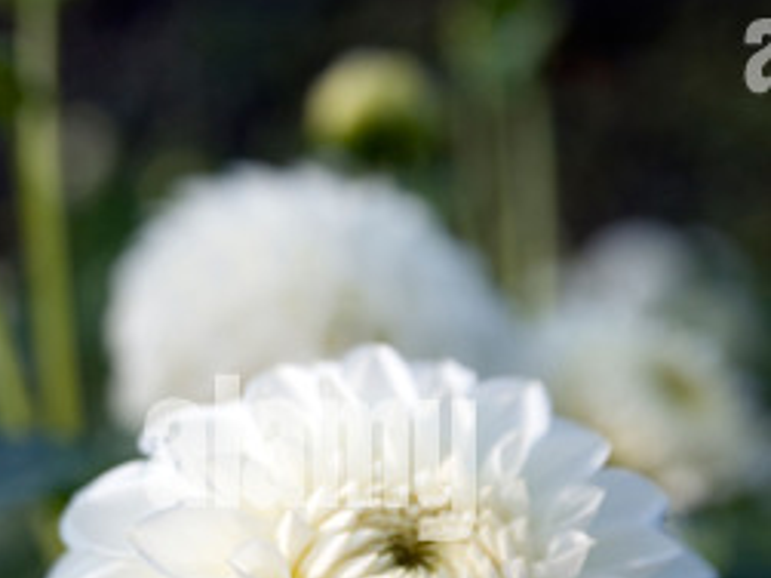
The camera depth at the green stem at (47, 195) is 502mm.
The estimated distance from the green stem at (47, 195) to the green flower bud at (376, 106) is 85mm.
To fit around the green flower bud at (376, 106), the fingers should spread 26mm.
